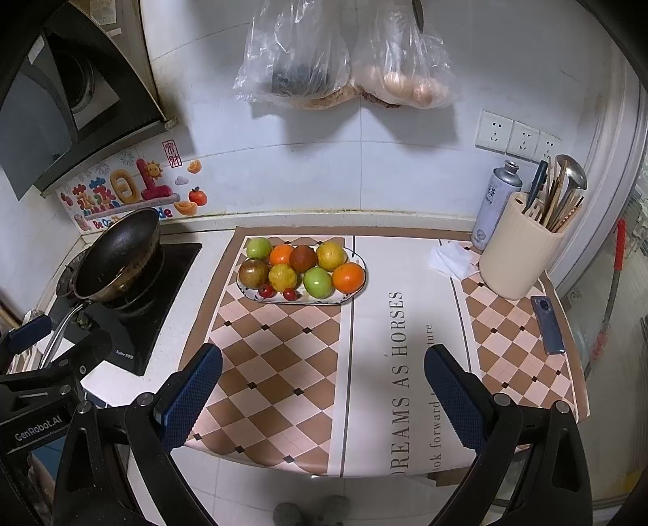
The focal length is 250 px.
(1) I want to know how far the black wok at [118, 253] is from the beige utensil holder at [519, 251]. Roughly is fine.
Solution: 1.00 m
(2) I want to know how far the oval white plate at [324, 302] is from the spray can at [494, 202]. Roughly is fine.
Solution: 0.44 m
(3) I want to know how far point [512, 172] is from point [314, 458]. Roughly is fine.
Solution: 0.67 m
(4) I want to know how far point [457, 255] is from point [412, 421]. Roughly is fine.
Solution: 0.39 m
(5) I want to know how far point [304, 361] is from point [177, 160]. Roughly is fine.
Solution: 0.57 m
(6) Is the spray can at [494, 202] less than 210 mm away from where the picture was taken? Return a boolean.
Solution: false
